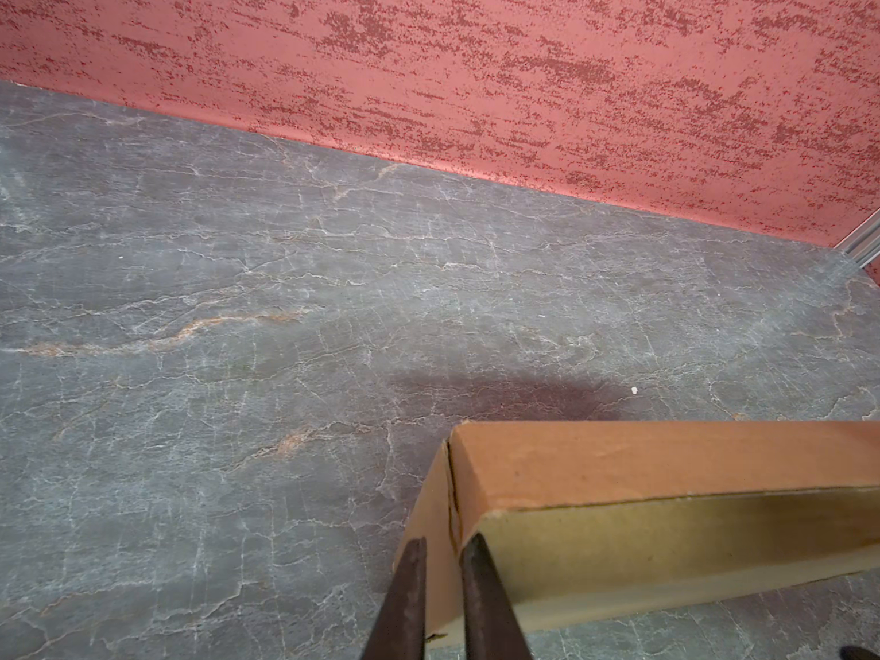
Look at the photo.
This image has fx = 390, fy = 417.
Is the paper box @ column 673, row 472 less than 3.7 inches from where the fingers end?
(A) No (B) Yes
(B) Yes
